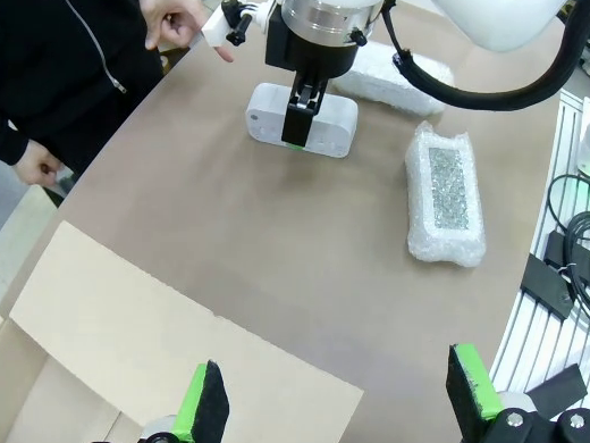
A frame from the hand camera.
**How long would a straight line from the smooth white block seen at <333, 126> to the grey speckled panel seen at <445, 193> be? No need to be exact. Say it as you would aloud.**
sixteen centimetres

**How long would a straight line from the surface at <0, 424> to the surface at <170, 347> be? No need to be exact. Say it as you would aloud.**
thirty centimetres

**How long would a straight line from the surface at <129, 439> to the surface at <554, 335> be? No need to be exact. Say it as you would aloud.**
sixty-five centimetres

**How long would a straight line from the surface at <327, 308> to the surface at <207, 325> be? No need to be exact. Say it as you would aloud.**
sixteen centimetres

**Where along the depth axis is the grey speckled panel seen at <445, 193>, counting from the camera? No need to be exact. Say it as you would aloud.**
forty-six centimetres

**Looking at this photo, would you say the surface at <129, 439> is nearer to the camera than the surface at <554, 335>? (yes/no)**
yes

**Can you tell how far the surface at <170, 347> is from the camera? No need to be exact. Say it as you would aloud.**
thirty-three centimetres

